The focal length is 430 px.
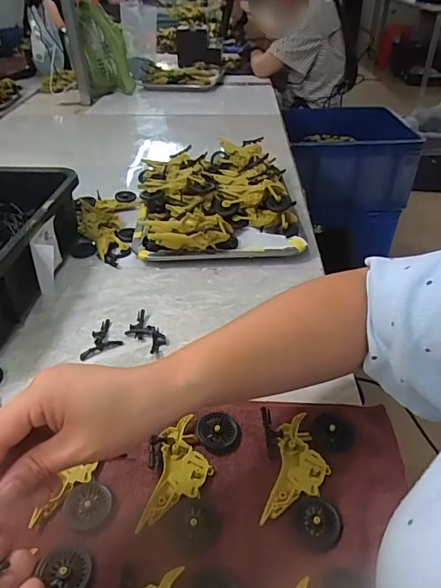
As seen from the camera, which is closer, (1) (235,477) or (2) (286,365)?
(2) (286,365)

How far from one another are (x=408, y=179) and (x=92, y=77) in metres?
1.127

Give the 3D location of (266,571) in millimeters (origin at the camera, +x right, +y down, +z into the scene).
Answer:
(32, 196, 298)

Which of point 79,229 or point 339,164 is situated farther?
point 339,164

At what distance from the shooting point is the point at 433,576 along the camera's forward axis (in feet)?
0.720

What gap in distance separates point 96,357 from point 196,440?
170mm

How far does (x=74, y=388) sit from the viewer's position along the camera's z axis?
0.824 feet

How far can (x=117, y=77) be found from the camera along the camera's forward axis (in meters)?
1.549

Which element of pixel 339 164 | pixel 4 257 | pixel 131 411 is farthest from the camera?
pixel 339 164

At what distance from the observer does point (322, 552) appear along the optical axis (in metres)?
0.304

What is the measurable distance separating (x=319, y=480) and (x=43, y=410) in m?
0.223

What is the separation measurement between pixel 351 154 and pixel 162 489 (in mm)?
1278

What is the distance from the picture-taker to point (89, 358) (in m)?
0.487

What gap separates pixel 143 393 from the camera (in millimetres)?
265

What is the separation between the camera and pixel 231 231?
0.697 meters

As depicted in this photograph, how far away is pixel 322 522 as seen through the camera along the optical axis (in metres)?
0.319

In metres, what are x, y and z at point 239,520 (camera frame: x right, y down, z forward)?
(0.015, 0.176, 0.328)

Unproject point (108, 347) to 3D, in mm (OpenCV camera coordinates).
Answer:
(-129, 62, 500)

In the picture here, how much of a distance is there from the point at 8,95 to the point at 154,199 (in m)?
1.036

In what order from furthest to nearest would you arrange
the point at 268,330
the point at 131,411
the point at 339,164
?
the point at 339,164 → the point at 268,330 → the point at 131,411

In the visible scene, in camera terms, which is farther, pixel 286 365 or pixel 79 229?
pixel 79 229

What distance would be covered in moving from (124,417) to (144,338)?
0.834 feet

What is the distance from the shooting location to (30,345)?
0.509 metres
